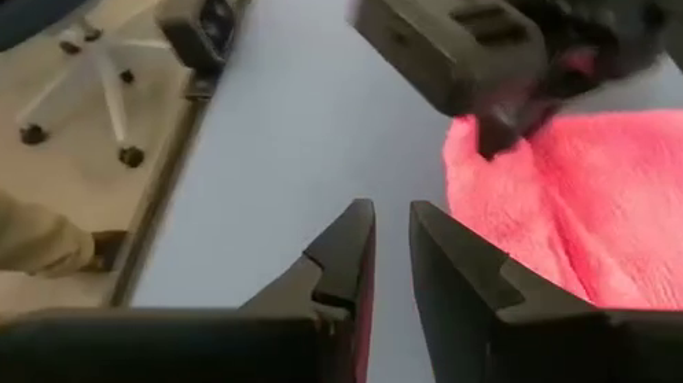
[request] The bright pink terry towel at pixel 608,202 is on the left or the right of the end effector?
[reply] right
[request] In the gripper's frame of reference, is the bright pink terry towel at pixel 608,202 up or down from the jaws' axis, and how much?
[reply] 5.5 cm down
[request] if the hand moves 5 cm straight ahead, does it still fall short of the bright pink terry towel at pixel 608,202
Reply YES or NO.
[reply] YES
